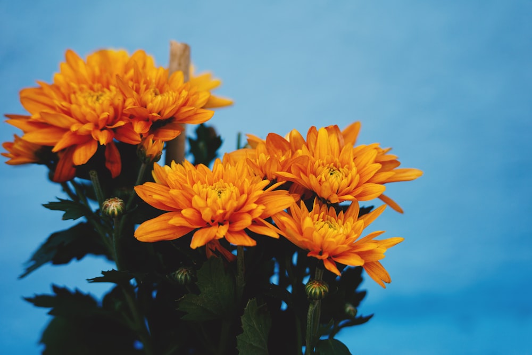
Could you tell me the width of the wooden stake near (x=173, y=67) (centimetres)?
0.9

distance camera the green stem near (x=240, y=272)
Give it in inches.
11.3

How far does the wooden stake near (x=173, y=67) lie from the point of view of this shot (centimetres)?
37.8

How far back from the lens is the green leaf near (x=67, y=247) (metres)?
0.352

